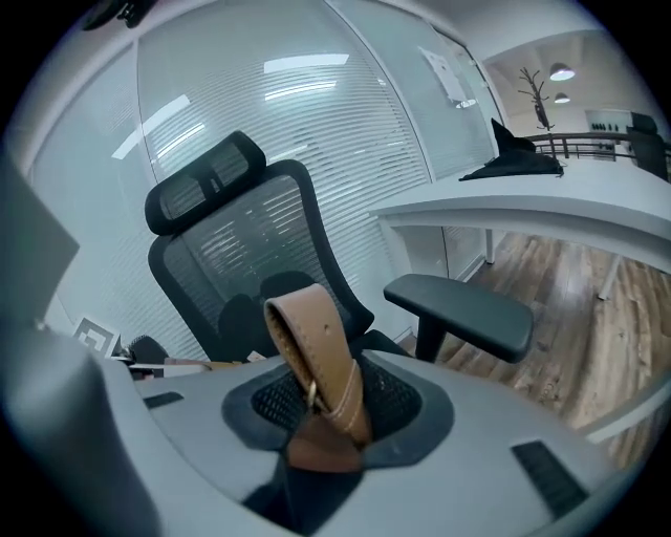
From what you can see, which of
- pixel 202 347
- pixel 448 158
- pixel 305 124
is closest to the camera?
pixel 202 347

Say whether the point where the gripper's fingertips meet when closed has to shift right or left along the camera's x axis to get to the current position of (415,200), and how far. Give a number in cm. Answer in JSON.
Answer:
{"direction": "right", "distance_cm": 22.7}

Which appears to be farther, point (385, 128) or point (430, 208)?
point (385, 128)

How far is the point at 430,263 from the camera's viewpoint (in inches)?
31.80

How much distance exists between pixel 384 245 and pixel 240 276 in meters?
0.552

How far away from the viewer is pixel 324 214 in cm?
55.5

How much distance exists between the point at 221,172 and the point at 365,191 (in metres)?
0.491

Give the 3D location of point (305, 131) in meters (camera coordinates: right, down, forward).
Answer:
(-0.112, -0.495, 0.453)

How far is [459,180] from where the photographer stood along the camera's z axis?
43.3cm

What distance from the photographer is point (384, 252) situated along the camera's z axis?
673mm

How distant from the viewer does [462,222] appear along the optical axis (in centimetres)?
29.0

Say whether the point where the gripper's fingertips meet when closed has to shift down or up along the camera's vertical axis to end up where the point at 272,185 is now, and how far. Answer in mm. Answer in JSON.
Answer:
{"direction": "up", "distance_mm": 288}

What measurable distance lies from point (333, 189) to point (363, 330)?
507 mm

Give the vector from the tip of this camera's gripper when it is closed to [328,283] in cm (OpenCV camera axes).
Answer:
(-1.5, -1.8, 30.8)

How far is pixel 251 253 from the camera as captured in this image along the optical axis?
0.383 m

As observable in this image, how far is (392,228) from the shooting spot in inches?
22.34

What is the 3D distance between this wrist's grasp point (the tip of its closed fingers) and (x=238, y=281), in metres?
0.363

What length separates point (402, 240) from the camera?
0.602 meters

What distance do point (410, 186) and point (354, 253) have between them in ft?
1.359

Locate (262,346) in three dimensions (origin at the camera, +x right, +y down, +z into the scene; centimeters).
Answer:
(-19.6, 20.1, 37.3)

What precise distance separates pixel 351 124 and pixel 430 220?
497mm

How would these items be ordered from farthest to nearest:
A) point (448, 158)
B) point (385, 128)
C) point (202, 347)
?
point (448, 158) > point (385, 128) > point (202, 347)

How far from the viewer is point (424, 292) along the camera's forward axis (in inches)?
9.93

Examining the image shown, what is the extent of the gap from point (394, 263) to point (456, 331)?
0.515 metres

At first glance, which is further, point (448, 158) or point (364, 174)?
point (448, 158)

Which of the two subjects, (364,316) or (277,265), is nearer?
(277,265)

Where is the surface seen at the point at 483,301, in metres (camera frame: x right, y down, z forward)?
(0.208, 0.044, 0.175)
